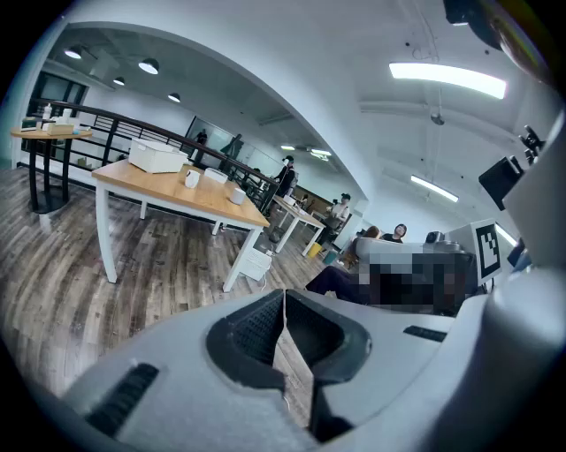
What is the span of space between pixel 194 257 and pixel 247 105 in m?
5.999

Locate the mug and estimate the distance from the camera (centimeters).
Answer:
(192, 177), 67.0 centimeters

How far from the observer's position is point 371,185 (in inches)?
151.66

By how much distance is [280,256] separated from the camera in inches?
88.16

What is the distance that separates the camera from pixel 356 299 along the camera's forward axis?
105.9 centimetres

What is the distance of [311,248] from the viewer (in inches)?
109.69

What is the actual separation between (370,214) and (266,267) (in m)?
4.236

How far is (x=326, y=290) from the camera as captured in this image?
1.341m

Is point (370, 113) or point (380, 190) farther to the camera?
point (380, 190)

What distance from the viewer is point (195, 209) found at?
0.598m

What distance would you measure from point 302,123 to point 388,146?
8.416ft

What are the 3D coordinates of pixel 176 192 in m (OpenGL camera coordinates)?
(-0.529, 0.158, -0.556)

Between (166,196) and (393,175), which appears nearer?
(166,196)

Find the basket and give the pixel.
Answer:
[156,157]

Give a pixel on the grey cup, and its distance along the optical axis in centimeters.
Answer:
(238,196), 85.6 centimeters

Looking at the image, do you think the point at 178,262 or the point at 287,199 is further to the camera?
the point at 287,199

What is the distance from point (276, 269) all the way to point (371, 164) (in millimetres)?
3986

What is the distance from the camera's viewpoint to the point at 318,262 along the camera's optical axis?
2784 millimetres

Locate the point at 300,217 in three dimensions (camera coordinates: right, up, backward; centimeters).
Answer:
(27.5, 10.6, -204.2)

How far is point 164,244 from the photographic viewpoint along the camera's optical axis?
1091 mm
